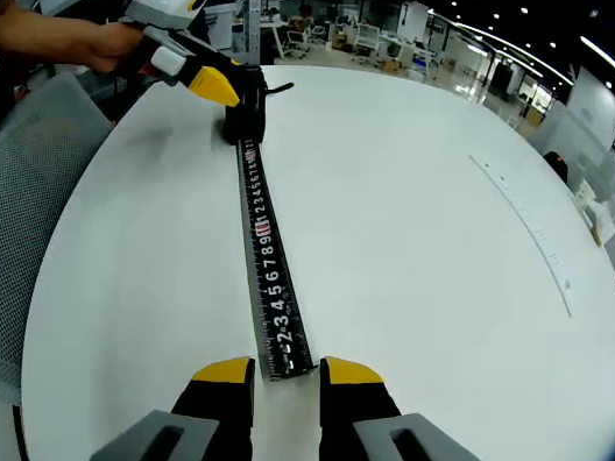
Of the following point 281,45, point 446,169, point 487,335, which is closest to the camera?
point 487,335

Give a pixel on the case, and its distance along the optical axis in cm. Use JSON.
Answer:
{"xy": [248, 98], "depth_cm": 22.8}

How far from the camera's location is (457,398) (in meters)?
0.118

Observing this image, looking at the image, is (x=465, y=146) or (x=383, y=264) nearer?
(x=383, y=264)

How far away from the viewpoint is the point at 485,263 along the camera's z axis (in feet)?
0.644

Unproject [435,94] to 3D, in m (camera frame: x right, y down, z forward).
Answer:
(0.385, -0.402, 0.581)

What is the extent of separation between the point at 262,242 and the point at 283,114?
232 millimetres

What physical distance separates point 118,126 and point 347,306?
438 millimetres

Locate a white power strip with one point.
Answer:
[524, 214]

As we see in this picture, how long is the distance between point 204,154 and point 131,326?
0.192 meters

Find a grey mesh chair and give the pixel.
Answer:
(7, 221)

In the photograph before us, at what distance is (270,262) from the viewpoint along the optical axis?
0.519 feet

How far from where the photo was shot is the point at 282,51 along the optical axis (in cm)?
318.0

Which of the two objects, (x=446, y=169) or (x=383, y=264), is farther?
(x=446, y=169)

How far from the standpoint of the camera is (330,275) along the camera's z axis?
17.0cm

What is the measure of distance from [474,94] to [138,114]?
540.0cm

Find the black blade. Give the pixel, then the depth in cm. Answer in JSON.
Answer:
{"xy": [268, 256], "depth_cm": 16.1}

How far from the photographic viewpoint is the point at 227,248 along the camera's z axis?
17.4 centimetres

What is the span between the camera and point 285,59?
10.306 feet

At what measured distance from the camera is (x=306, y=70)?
0.515 m

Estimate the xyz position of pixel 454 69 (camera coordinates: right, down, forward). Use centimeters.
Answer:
(294.8, -315.2, 341.8)
